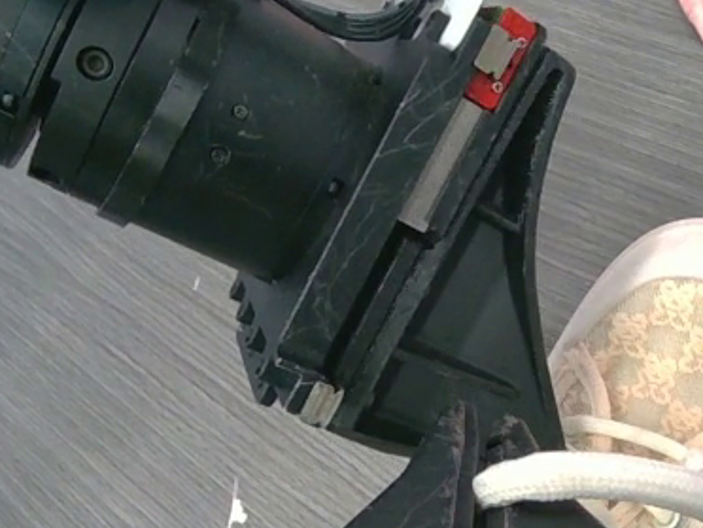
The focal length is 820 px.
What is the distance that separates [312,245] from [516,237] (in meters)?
0.046

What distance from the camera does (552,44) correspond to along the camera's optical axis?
0.385 m

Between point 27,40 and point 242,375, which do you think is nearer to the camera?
point 27,40

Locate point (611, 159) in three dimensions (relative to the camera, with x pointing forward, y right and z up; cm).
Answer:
(34.1, 11.1, 4.5)

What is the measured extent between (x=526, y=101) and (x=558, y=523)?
10.7cm

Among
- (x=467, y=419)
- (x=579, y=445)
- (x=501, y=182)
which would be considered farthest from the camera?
(x=579, y=445)

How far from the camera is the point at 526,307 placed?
0.190m

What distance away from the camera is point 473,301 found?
0.186 metres

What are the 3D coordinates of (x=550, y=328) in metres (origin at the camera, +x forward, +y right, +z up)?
(0.318, 0.080, -0.026)

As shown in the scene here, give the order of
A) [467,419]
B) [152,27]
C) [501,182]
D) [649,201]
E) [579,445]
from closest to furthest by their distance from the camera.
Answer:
[467,419] < [152,27] < [501,182] < [579,445] < [649,201]

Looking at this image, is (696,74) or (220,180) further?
(696,74)

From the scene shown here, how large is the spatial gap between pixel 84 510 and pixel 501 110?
0.304 meters

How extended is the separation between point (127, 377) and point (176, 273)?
0.056m

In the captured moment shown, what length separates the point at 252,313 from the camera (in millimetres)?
207

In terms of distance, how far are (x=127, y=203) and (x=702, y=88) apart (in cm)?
26.1

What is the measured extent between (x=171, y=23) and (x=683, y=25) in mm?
273

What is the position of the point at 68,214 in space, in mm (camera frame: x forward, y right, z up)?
(492, -153, 26)

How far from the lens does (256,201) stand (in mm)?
172

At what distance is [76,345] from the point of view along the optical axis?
44.1 cm

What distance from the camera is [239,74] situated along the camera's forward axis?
0.165 metres

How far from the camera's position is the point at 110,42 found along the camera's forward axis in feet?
0.523

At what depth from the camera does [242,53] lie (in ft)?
0.544

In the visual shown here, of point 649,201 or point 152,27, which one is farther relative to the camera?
point 649,201
